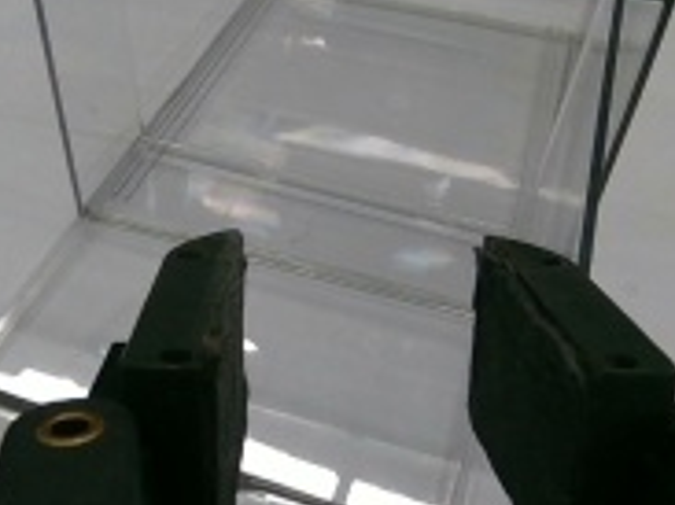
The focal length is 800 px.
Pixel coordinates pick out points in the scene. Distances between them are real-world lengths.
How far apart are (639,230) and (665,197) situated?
2.5 cm

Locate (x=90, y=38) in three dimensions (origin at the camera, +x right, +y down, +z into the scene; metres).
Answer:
(-0.074, -0.064, 0.237)

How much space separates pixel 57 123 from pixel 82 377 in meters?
0.08

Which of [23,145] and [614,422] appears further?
[23,145]

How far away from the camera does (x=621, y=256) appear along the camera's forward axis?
10.97 inches

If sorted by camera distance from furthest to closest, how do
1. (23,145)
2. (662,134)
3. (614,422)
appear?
(662,134)
(23,145)
(614,422)

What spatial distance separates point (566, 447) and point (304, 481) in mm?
138

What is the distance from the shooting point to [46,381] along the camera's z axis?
22.2cm

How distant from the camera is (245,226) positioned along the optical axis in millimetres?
274

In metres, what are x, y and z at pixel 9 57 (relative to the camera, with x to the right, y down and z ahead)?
(-0.087, -0.052, 0.209)

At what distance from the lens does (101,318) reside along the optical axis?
240 mm

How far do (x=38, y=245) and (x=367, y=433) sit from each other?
0.383 ft

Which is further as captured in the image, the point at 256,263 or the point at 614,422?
the point at 256,263

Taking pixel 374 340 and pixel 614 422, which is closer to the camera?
pixel 614 422

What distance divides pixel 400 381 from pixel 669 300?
0.10 m

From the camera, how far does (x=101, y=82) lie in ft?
0.82

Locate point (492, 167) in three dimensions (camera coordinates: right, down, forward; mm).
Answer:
(57, -31, 303)

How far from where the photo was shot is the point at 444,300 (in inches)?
10.12

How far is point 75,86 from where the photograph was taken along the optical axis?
0.24 meters

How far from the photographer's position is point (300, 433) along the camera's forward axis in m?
0.22

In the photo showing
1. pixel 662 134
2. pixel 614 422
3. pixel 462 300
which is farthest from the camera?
pixel 662 134

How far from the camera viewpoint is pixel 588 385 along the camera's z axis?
0.07 meters
